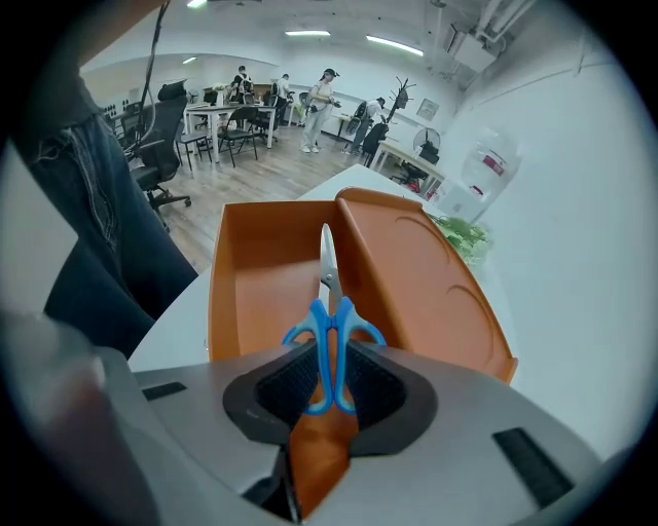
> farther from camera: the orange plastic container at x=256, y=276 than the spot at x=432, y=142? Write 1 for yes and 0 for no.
0
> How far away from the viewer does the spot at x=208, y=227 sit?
About 108.6 centimeters
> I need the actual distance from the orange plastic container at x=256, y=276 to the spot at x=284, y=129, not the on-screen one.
About 525.6 centimeters
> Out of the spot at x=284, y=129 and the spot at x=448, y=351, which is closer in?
The spot at x=448, y=351
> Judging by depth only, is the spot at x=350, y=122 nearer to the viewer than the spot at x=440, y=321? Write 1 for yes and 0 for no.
0
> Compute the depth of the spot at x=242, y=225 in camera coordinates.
About 15.7 centimeters
